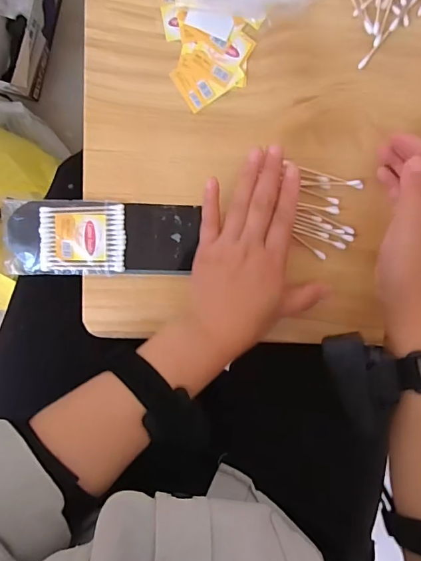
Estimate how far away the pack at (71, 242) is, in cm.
36.6
